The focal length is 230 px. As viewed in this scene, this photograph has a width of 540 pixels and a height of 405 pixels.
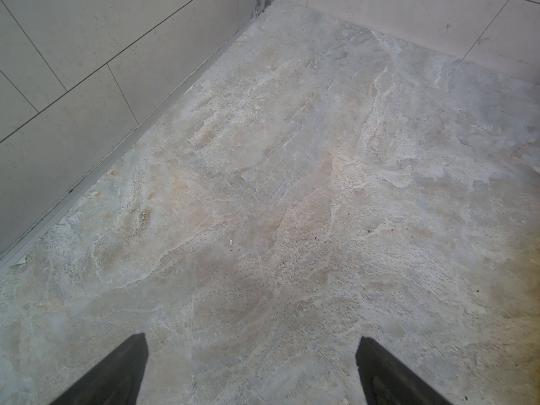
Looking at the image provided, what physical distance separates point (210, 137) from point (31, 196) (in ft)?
0.66

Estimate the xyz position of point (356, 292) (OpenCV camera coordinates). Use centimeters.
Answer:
(7.8, 7.6, 20.9)

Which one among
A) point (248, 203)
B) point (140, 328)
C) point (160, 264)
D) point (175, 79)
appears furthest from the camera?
point (175, 79)

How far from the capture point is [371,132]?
297mm

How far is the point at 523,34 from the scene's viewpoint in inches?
14.14

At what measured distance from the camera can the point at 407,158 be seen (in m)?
0.28

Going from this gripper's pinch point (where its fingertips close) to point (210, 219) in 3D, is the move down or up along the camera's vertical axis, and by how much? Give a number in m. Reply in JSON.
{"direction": "up", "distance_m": 0.034}

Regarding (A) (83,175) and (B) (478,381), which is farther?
(A) (83,175)

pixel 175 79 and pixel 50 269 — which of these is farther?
pixel 175 79

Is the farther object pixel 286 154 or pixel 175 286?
pixel 286 154

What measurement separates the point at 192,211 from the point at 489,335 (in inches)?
11.29

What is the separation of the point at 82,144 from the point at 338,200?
30.1 cm

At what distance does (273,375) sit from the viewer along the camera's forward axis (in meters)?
0.18

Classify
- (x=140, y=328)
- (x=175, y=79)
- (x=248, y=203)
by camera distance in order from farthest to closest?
(x=175, y=79), (x=248, y=203), (x=140, y=328)

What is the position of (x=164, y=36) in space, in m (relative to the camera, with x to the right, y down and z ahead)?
(-0.144, -0.211, 0.302)

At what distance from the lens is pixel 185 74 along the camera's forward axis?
35.3cm

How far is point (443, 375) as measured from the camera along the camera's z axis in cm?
18.8

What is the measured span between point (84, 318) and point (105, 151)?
0.629 ft

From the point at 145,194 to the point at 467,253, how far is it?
0.33m

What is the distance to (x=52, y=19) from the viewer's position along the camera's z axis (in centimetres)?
19.6

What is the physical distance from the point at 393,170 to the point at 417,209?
0.05m

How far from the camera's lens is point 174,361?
0.17 meters

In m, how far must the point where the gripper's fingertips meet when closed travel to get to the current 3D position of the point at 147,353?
0.05

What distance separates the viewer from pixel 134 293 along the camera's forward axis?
0.632 ft

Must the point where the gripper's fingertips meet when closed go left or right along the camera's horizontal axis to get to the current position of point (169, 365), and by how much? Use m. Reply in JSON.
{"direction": "left", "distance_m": 0.074}

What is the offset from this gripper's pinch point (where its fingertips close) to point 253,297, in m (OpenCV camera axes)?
(-0.011, 0.028, 0.105)

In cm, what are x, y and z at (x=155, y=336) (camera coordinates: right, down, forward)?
(-9.4, 10.3, 18.0)
